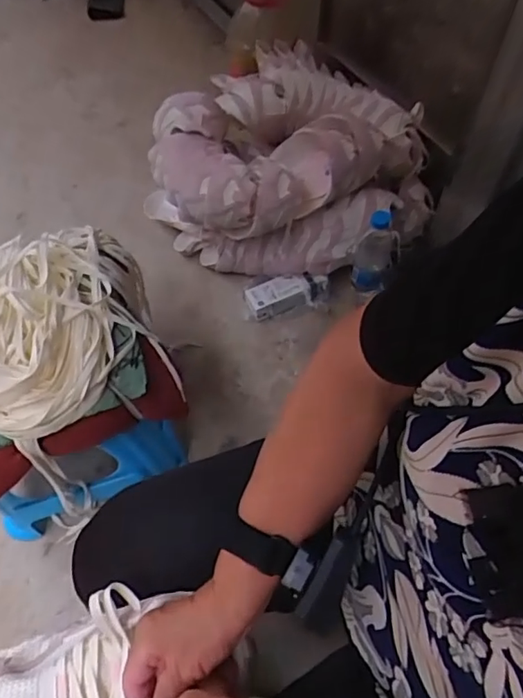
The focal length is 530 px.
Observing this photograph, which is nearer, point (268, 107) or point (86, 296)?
point (86, 296)

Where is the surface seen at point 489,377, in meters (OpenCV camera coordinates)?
(0.127, 0.016, 0.299)

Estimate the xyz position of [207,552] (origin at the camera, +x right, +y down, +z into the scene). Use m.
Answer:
(-0.049, 0.184, 0.484)

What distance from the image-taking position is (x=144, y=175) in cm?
138.2

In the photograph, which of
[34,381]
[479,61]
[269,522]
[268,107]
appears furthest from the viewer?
[268,107]

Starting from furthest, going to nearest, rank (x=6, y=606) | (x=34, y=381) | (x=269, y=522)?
1. (x=6, y=606)
2. (x=34, y=381)
3. (x=269, y=522)

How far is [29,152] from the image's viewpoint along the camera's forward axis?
4.413ft

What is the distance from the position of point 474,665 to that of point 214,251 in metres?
0.912

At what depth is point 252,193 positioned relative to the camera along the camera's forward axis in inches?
37.26

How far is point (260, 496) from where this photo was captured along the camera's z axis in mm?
387

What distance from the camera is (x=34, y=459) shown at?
649mm

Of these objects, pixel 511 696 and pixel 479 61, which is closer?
pixel 511 696

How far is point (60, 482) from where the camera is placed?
2.330ft

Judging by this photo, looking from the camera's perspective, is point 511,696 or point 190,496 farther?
point 190,496

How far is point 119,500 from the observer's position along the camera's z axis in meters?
0.538

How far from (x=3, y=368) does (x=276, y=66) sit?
0.808 m

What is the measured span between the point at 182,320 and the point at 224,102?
1.480ft

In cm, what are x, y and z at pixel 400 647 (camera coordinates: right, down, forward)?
(9.6, 20.8, 37.2)

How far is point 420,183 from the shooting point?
1045mm

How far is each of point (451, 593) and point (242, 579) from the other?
0.490 ft

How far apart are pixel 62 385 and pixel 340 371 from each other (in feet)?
1.286

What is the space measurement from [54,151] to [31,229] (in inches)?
8.30

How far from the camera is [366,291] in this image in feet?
3.416
